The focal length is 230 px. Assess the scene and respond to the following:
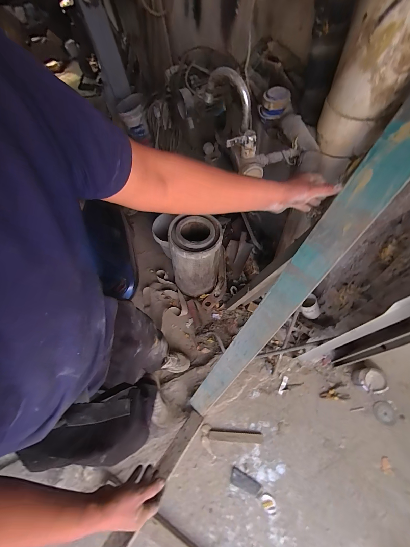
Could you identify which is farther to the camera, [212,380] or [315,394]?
[315,394]

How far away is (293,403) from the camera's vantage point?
1188mm

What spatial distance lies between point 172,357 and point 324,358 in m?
0.833

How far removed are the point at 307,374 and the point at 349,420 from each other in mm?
260

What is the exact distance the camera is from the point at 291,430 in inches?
44.28

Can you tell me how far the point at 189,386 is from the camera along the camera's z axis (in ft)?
4.121

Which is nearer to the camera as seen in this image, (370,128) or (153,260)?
(370,128)

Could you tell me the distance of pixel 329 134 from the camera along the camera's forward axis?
57.9cm

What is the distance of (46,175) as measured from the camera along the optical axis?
0.222 meters

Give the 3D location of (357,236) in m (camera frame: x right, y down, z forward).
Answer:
(0.365, -0.088, 0.542)

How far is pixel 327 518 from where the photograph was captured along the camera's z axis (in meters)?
0.983

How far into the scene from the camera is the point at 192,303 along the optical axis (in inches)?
58.64

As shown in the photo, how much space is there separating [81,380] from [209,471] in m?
1.081

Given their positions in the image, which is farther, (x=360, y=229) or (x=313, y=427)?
(x=313, y=427)

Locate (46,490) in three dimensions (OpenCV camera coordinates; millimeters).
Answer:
(-281, 385, 403)

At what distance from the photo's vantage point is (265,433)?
1133 mm

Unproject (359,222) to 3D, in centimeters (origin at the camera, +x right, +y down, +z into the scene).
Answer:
(36.1, -11.9, 53.1)

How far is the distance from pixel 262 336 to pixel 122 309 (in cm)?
47.4

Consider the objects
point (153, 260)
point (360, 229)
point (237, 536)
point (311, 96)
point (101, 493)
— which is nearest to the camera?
point (101, 493)

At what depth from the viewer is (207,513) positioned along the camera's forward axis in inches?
39.88

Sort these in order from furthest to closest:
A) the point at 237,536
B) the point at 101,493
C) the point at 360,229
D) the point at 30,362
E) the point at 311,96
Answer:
1. the point at 237,536
2. the point at 311,96
3. the point at 360,229
4. the point at 101,493
5. the point at 30,362

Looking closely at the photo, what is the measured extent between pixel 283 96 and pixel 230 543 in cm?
170.1

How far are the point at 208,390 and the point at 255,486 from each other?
1.600 feet
